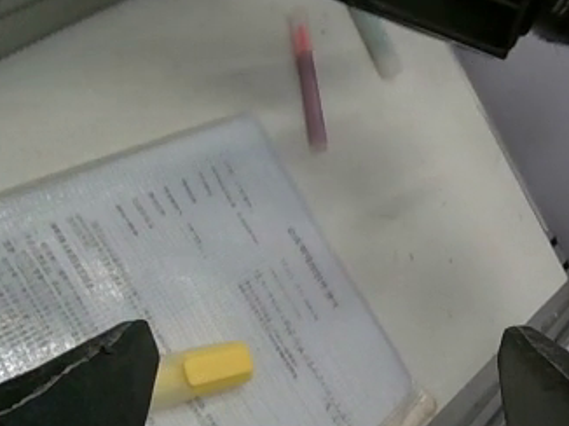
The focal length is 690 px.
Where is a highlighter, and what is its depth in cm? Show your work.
Location: (196, 371)
Endpoints: (192, 350), (206, 397)
Span in pixels = √((206 − 192)² + (397 − 350)²) = 49 px
Real span ≈ 2.5 cm
Distance = focal length × real span / span in pixels = 690 × 2.5 / 49 = 35.2 cm
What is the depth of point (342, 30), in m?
0.577
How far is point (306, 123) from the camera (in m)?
0.499
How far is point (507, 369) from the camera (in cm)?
14.4
